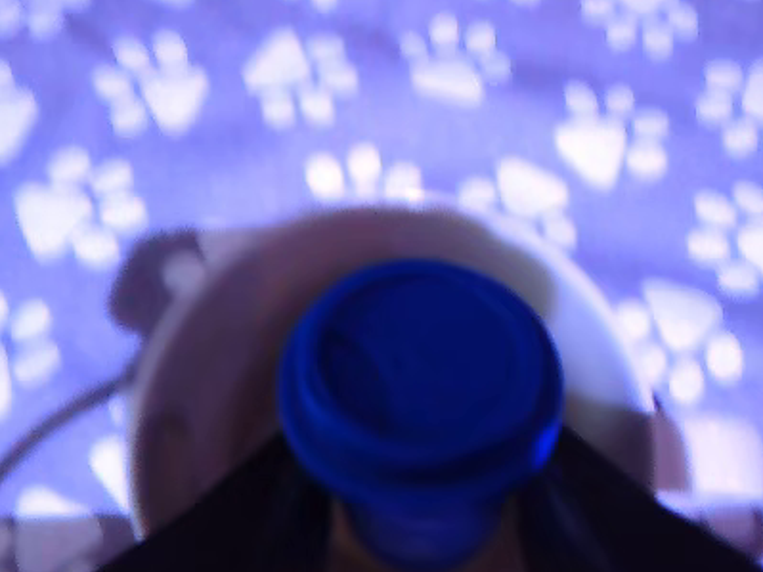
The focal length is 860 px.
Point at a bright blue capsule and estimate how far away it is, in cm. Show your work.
Position in the image: (421, 391)
Edge pixels: (320, 297), (513, 490)
Span in pixels = √((513 − 320)² + (490 − 297)²) = 273 px
Actual span ≈ 3.0 cm
Depth = focal length × actual span ÷ span in pixels = 860 × 3.0 ÷ 273 = 9.5 cm
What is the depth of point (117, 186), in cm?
23.3
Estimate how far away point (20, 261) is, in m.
0.22
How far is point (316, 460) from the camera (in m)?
0.09
